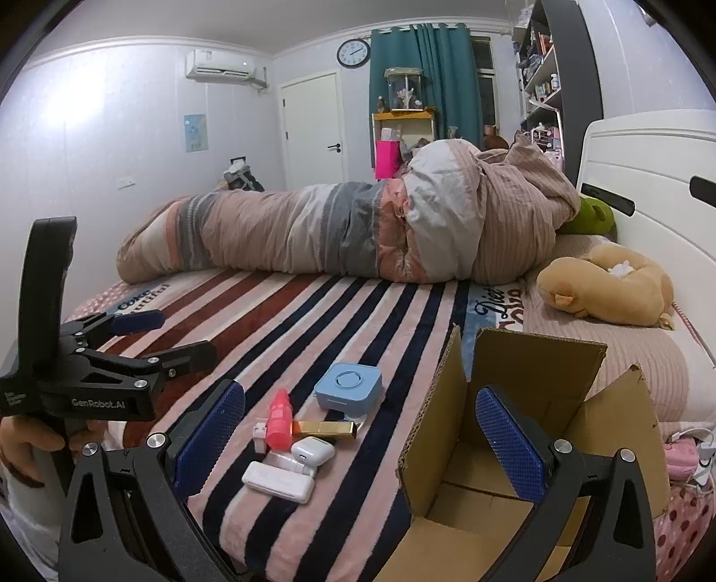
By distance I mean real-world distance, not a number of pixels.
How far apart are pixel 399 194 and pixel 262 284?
1.460ft

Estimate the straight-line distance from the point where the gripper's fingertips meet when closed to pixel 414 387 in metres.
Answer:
0.30

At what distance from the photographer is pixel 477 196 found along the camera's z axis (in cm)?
51.9

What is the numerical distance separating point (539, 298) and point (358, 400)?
44.3 cm

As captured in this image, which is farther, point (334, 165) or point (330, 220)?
point (334, 165)

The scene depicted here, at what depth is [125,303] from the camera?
70.5cm

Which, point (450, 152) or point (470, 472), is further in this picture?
point (450, 152)

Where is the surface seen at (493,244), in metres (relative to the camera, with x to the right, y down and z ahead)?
(0.310, -0.140, 0.561)

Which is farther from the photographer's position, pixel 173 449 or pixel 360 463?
pixel 360 463

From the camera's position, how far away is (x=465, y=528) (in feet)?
0.64

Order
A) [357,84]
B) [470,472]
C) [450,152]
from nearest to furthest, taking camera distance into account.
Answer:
1. [470,472]
2. [450,152]
3. [357,84]

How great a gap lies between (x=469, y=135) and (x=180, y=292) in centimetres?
274.1

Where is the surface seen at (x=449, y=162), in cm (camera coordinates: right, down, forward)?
(20.9, -32.2, 53.5)

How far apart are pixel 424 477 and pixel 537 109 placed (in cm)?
225.5

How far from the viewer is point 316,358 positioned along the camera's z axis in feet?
1.55

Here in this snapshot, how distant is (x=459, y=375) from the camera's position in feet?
0.80

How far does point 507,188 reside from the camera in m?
0.51

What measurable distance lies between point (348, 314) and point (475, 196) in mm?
375

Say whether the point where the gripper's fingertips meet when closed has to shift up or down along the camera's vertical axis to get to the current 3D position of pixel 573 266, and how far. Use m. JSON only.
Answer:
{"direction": "up", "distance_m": 0.109}

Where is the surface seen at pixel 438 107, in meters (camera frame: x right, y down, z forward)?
(0.820, -1.992, 2.152)

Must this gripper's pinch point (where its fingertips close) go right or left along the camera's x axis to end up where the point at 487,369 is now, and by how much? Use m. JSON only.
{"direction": "right", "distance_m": 0.125}

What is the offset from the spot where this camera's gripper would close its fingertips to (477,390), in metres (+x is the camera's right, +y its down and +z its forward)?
(0.124, 0.051, 0.129)

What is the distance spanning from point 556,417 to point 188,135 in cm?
305.9

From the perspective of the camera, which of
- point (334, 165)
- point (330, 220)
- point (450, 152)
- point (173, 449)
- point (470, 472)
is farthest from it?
point (334, 165)

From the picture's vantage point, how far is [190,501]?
23.1 cm

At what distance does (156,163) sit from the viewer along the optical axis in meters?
1.72

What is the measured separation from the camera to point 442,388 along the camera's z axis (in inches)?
7.53
